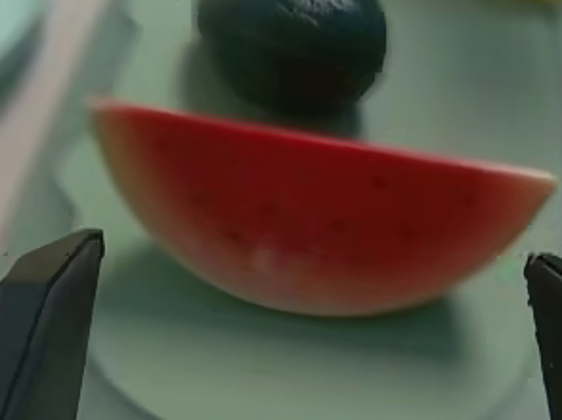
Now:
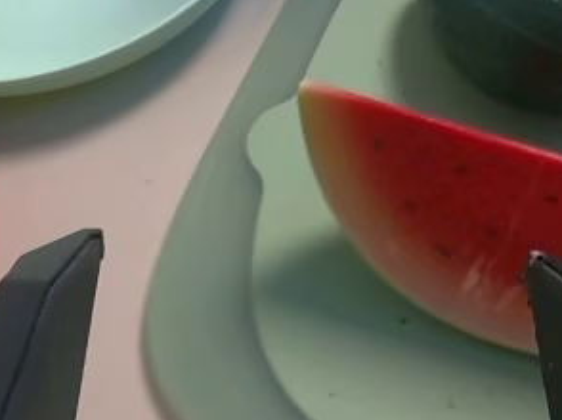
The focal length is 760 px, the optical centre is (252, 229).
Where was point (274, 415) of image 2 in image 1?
[106, 410]
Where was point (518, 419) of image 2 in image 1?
[320, 372]
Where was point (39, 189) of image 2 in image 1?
out of view
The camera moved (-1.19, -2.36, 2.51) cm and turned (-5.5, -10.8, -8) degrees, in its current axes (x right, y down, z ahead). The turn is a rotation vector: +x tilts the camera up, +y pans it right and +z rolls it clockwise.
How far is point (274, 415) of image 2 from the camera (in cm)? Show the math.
In image 1: (106, 410)
Lens distortion: small
Without the rotation = (106, 410) rotated by (5.5, 10.8, 8) degrees = (234, 320)
Disparity in y = 320 − 415 = -95 px
Pixels from centre = 320 − 229 = 91 px
Depth = (focal length × move down − pixels from centre × move ahead) / disparity = (760 × (-2.36) − 91 × 2.51) / (-95) = (-1793.6 − 228.41) / (-95) = -2022.01 / (-95) = 21.3 cm
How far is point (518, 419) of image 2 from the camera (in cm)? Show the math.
In image 1: (320, 372)
Lens distortion: small
Without the rotation = (320, 372) rotated by (5.5, 10.8, 8) degrees = (450, 319)
Disparity in y = 319 − 419 = -100 px
Pixels from centre = 319 − 229 = 90 px
Depth = (focal length × move down − pixels from centre × move ahead) / disparity = (760 × (-2.36) − 90 × 2.51) / (-100) = (-1793.6 − 225.9) / (-100) = -2019.5 / (-100) = 20.2 cm
